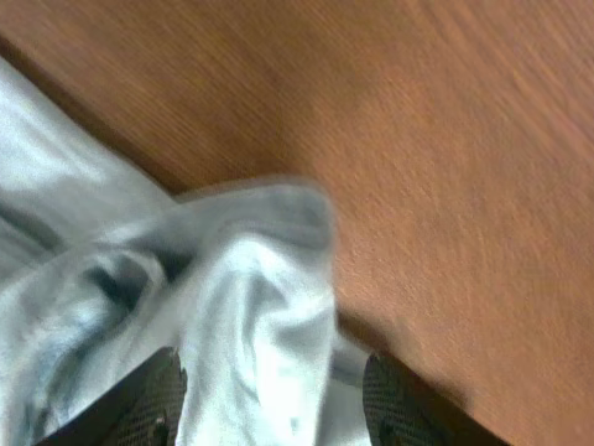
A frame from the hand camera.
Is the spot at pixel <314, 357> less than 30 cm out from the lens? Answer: yes
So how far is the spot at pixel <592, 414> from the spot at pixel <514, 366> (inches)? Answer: 2.1
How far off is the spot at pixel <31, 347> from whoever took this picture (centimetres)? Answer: 12.8
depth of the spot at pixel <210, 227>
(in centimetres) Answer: 14.0
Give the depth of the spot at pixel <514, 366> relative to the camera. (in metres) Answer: 0.186
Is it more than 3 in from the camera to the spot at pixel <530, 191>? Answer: yes
